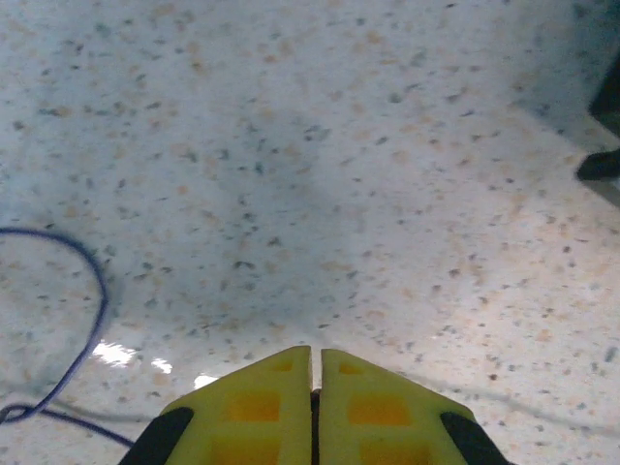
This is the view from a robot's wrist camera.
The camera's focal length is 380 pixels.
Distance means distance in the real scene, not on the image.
measured distance the spot at x=488, y=428 to the spot at x=263, y=53: 13.2 centimetres
measured depth of the spot at x=488, y=428: 12.2 centimetres
distance from camera to the spot at x=180, y=51: 9.1 centimetres
range to the spot at x=439, y=112: 10.1 centimetres
Euclidean distance the spot at x=439, y=112 to the spot at x=602, y=135: 5.1 centimetres
